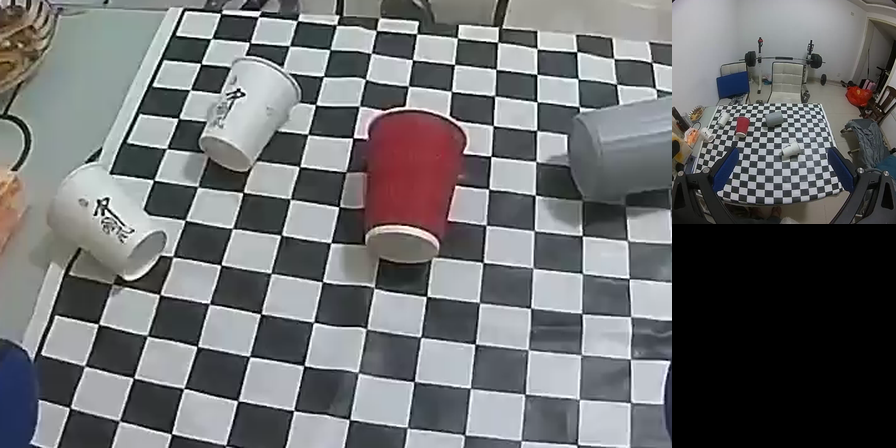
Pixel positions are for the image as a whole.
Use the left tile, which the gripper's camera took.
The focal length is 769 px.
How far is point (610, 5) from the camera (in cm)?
133.9
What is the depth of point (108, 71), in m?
0.821
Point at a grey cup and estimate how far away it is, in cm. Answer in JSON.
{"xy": [632, 152], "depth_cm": 63.8}
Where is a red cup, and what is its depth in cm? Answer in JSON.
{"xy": [411, 184], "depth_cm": 62.6}
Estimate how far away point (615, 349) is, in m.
0.589
